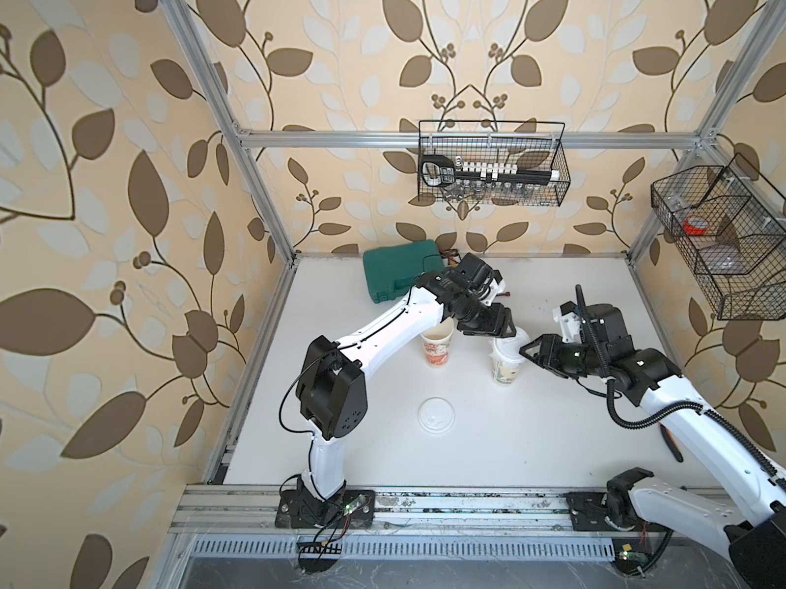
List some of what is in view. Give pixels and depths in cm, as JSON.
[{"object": "clear plastic lid", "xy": [436, 415], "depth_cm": 87.7}, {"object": "black handled scissors", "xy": [436, 170], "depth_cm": 86.2}, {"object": "red object in basket", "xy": [696, 226], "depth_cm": 82.7}]
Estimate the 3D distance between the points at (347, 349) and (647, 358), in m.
0.45
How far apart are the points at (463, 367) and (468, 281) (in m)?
0.37
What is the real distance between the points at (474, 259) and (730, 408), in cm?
74.3
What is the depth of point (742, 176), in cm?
81.4
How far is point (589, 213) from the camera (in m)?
1.14
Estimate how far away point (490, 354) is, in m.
0.83
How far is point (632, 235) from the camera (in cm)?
120.7
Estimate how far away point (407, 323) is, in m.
0.55
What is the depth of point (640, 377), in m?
0.53
